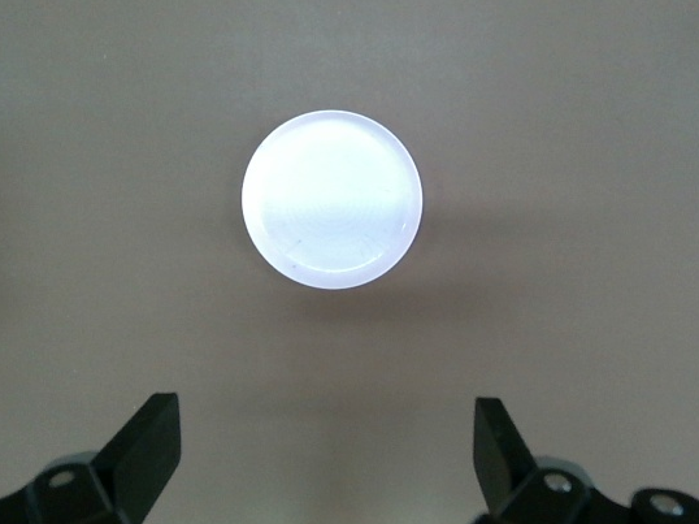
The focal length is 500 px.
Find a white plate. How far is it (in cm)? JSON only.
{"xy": [330, 183], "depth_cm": 52.4}
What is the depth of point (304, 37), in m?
0.503
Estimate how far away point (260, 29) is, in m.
0.501
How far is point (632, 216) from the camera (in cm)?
53.4
